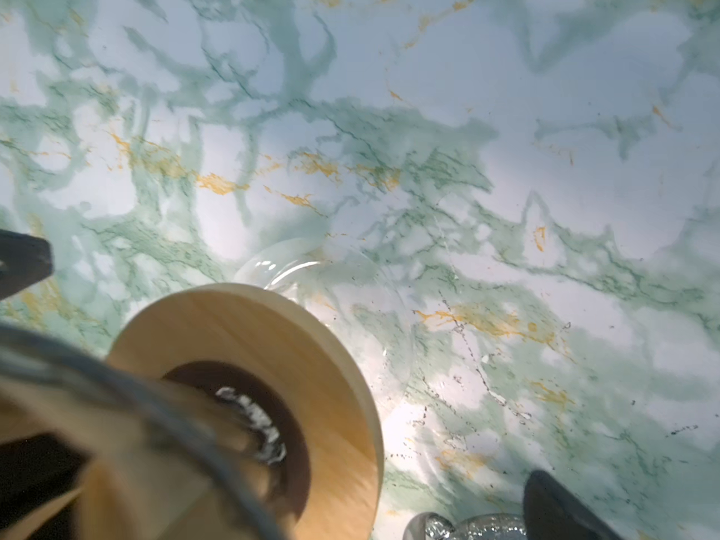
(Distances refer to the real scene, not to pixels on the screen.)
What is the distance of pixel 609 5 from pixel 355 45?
12.2 centimetres

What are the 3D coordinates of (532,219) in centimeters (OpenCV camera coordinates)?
(9.0, -2.5, 20.2)

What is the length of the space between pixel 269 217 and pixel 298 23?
10.5 centimetres

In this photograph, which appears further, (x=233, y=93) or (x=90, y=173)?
(x=90, y=173)

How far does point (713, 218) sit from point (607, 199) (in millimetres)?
46

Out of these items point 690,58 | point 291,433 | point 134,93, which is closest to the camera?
point 291,433

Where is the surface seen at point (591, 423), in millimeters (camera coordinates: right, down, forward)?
(126, 79, 209)

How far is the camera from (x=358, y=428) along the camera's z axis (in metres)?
0.104

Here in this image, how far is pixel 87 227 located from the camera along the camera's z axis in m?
0.263

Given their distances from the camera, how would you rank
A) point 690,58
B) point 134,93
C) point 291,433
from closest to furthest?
point 291,433
point 690,58
point 134,93

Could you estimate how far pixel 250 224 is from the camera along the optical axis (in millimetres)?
235

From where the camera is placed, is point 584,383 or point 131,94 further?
point 131,94

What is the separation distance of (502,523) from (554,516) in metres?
0.156

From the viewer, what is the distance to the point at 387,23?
204 mm

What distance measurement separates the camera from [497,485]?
0.223m

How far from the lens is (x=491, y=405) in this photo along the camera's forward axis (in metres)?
0.218

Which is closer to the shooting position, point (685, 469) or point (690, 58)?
point (690, 58)

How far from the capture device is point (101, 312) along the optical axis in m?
0.270

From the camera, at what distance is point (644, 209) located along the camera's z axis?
0.191m

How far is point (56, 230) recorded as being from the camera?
0.882 feet

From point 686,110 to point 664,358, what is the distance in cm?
11.3

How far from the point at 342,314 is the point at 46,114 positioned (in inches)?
9.93

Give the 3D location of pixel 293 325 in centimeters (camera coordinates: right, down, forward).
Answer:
(-1.9, 1.5, 10.5)
